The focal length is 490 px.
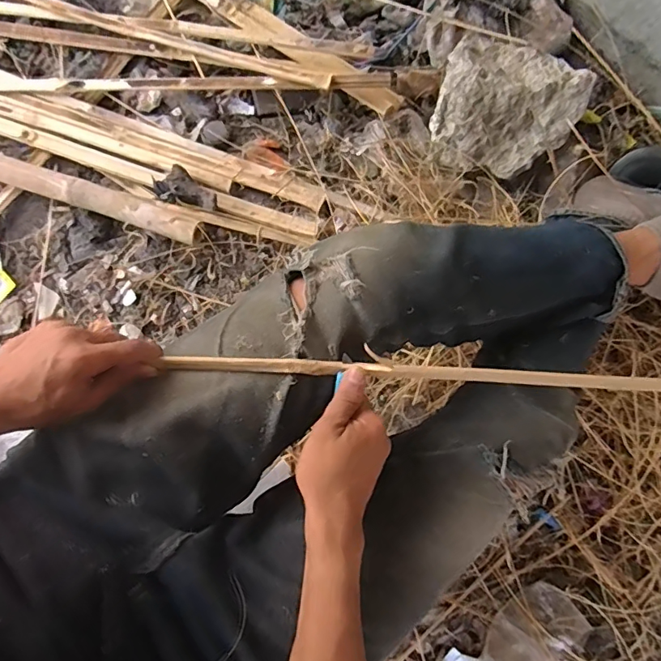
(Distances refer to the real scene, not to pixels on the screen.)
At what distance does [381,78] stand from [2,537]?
773 millimetres

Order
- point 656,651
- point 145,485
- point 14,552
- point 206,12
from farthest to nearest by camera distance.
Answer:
1. point 206,12
2. point 656,651
3. point 145,485
4. point 14,552

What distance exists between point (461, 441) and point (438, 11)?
702 mm

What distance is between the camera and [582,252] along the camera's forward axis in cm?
58.3

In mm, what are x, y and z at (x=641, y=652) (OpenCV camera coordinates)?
(418, 432, 652)

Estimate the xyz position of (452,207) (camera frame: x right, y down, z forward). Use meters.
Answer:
(0.191, -0.192, 0.761)

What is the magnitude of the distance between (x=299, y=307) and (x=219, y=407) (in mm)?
114

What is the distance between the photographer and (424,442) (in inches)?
19.74

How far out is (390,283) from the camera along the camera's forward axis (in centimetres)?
45.4

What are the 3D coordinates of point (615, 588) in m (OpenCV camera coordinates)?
(0.383, 0.347, 0.653)

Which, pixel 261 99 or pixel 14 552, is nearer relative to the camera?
pixel 14 552

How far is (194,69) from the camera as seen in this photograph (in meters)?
0.813

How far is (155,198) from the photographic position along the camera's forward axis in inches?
30.05

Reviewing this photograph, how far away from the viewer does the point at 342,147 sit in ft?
2.687

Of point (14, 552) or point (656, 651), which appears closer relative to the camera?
point (14, 552)

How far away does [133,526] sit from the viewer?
1.289ft

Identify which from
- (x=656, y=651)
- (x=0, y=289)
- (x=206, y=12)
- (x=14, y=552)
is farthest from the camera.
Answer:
(x=206, y=12)

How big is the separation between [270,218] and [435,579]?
54.5 cm

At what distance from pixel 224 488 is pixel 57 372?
0.175 m

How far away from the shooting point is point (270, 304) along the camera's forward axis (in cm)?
45.1

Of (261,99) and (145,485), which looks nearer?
(145,485)

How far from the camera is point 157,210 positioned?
734mm

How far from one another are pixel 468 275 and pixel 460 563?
28.6 centimetres
